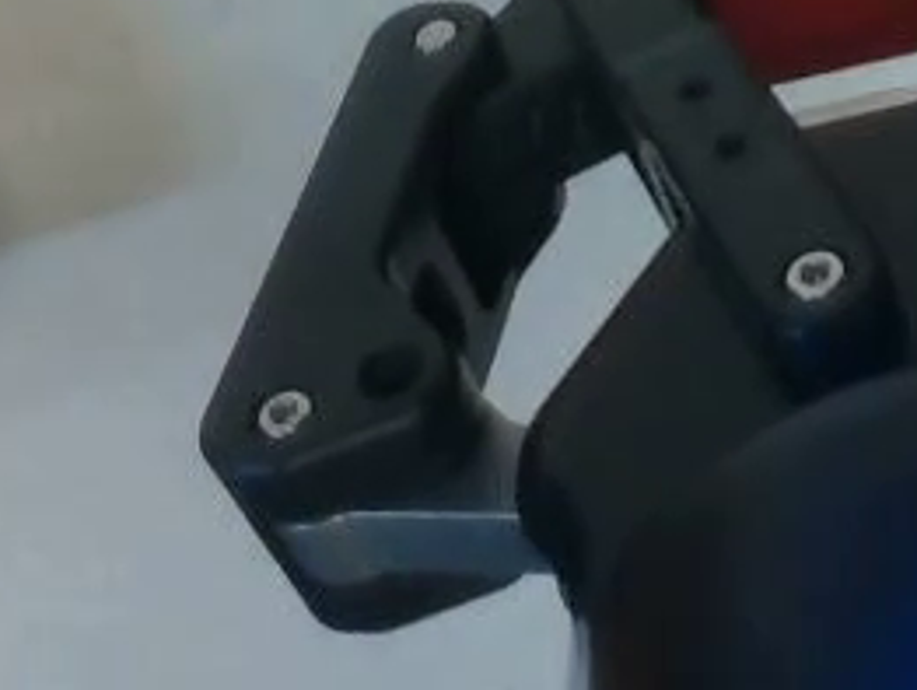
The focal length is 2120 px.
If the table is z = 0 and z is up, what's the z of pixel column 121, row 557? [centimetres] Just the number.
0.0

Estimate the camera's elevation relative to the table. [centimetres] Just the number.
35.7

